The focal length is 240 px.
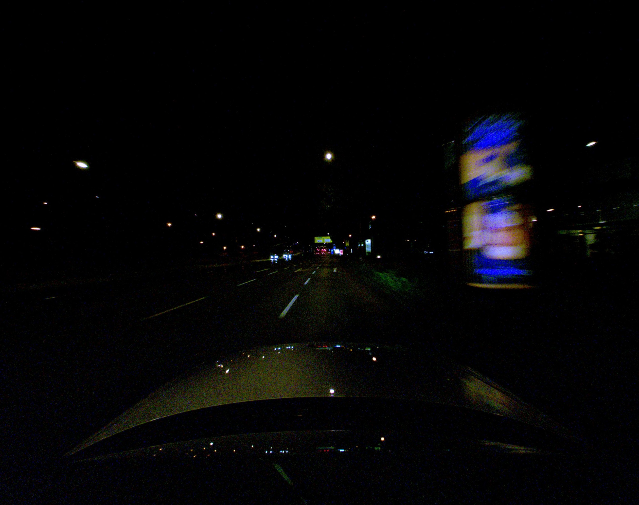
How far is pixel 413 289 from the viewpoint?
7600 mm

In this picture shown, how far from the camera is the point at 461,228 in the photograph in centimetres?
512

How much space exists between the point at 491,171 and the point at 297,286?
8.35m

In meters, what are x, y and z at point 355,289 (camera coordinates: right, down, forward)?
(1.33, 1.57, 9.91)

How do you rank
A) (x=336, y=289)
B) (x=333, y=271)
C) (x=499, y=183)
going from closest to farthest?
(x=499, y=183) → (x=336, y=289) → (x=333, y=271)

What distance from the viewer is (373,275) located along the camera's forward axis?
13810mm

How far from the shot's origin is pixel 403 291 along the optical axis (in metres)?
8.04

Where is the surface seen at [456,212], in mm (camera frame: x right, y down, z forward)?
(2868, -816, 5187)

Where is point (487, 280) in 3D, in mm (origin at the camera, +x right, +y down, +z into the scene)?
(3203, 580, 4697)

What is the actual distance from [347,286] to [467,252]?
6552 mm

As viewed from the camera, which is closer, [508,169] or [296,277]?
[508,169]

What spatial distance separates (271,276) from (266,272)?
3.54 metres

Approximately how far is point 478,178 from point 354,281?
8.41m

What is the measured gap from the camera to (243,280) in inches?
545

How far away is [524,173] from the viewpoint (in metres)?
4.71

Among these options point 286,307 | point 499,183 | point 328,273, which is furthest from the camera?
point 328,273

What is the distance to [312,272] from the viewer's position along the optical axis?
18.6 meters

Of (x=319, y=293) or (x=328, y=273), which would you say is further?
(x=328, y=273)

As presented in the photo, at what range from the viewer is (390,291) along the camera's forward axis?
8.69m

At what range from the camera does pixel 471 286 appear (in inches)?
193

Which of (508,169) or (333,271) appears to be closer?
(508,169)

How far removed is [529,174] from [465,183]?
1.17m

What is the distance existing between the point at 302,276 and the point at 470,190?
12451mm
